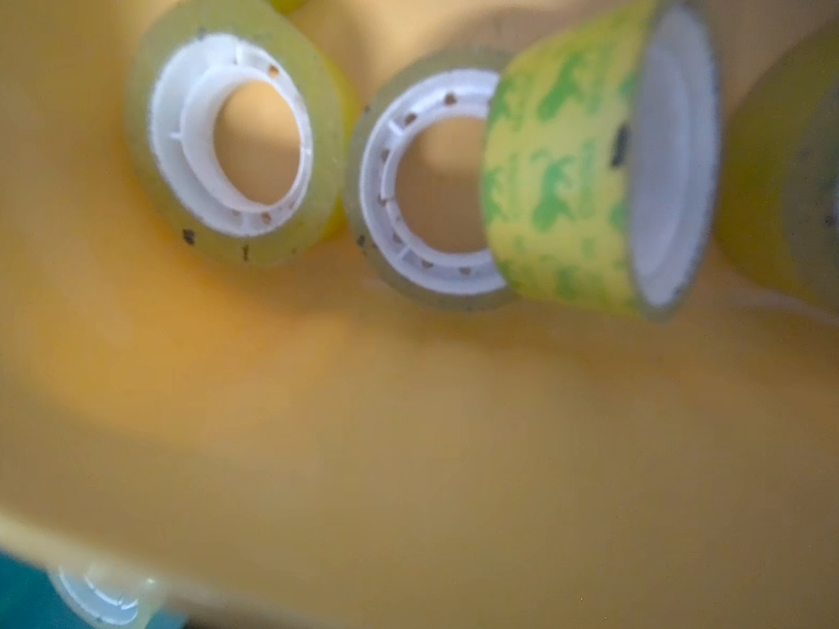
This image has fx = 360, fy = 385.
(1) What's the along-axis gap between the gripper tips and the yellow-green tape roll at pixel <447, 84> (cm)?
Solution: 1.6cm
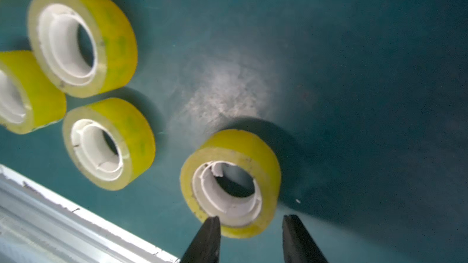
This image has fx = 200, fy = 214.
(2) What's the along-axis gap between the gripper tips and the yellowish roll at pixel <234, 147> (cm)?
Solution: 1.0cm
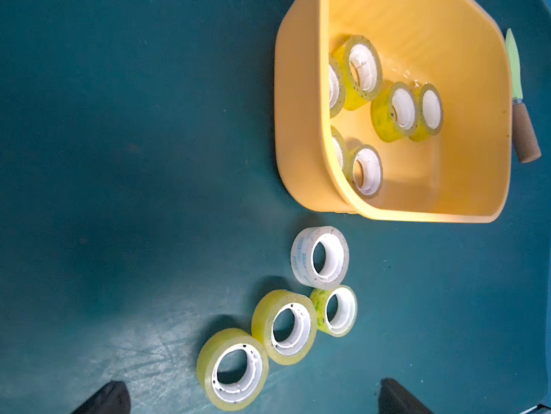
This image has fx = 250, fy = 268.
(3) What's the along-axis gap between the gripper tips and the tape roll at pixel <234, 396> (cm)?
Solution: 3.9cm
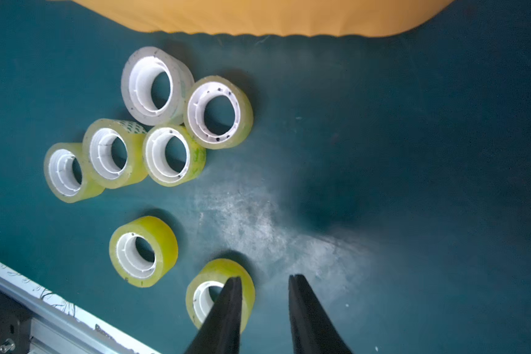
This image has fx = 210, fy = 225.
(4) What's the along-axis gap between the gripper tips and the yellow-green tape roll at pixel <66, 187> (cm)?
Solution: 8.6cm
